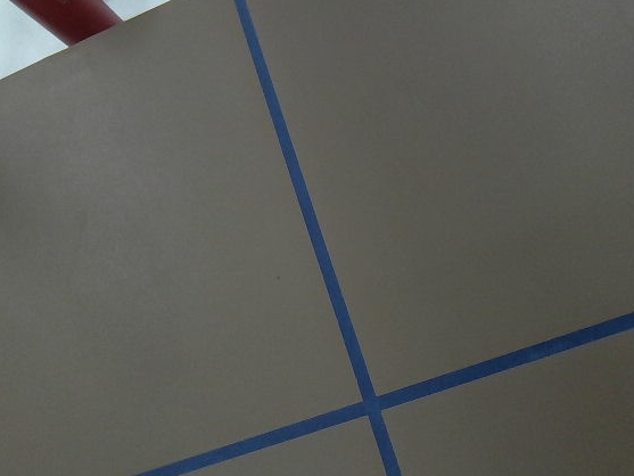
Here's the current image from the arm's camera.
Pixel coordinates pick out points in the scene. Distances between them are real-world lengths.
<question>How distant is point (615,134) from point (627,85)?</question>
<answer>0.039m</answer>
<question>Depth estimate for point (627,85), please.</question>
<answer>0.381m</answer>
<question>Which is farther out, point (92,370) or point (615,134)?</question>
<answer>point (92,370)</answer>
<question>Depth reading at point (326,259)?</question>
<answer>0.410m</answer>
<question>what is distance of point (393,99) to the camera</question>
<answer>0.423m</answer>
